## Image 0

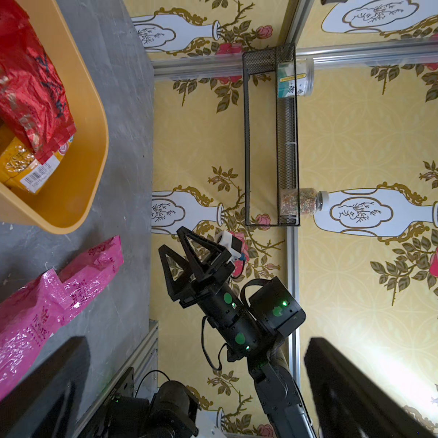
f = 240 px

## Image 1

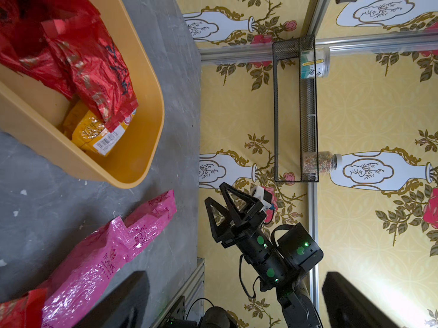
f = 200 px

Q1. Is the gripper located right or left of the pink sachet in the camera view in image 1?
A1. right

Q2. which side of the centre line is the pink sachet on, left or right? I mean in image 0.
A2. left

